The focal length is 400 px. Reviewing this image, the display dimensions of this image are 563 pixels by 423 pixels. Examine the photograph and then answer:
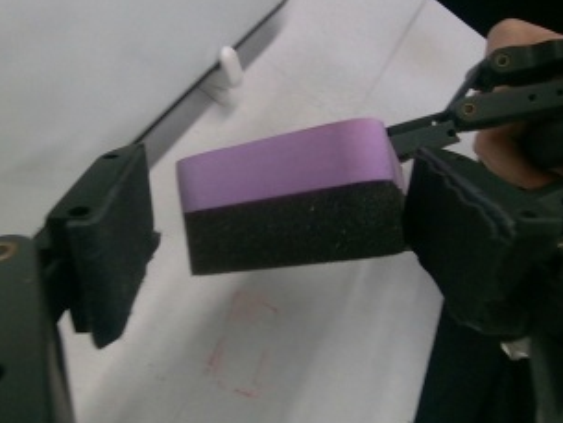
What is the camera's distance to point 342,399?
0.200 meters

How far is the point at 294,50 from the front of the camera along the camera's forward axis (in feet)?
0.990

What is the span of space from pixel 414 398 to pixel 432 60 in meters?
0.305

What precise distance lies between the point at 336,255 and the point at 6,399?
0.088 metres

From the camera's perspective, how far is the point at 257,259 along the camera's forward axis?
0.112m

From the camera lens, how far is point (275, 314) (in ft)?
0.671

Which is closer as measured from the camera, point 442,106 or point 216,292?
point 216,292

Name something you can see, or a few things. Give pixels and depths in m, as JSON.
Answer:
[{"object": "purple-backed whiteboard eraser", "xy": [292, 196], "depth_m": 0.101}]

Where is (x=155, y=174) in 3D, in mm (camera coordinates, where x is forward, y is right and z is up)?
(207, -66, 19)

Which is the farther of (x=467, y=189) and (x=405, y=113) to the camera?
(x=405, y=113)

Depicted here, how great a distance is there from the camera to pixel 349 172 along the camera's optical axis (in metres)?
0.100

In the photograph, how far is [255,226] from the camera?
105 mm

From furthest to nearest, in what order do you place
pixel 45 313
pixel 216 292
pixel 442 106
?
1. pixel 442 106
2. pixel 216 292
3. pixel 45 313

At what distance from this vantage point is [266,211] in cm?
10.3

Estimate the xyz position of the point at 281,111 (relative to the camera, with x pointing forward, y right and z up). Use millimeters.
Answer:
(269, 0, 67)

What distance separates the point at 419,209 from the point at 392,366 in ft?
0.485

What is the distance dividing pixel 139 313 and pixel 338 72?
23.4 centimetres

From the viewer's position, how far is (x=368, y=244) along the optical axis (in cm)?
11.5
